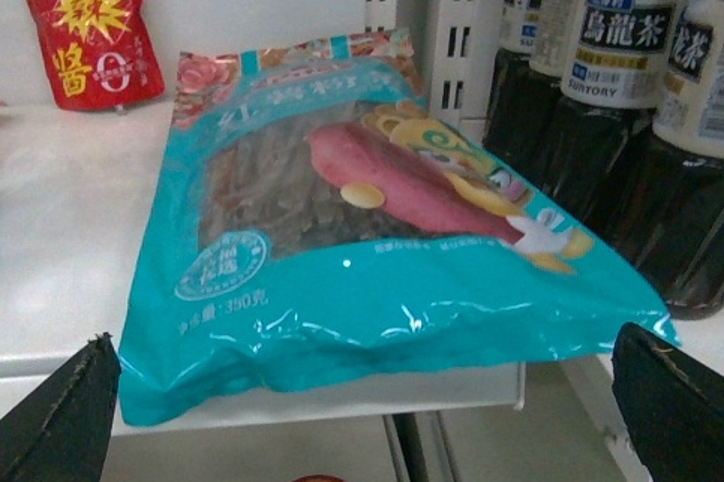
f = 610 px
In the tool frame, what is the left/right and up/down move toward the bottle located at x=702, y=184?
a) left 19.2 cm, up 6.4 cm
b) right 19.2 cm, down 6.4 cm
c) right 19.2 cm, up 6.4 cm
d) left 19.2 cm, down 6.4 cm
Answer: b) right 19.2 cm, down 6.4 cm
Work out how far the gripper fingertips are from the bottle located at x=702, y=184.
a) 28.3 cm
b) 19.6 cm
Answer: a) 28.3 cm
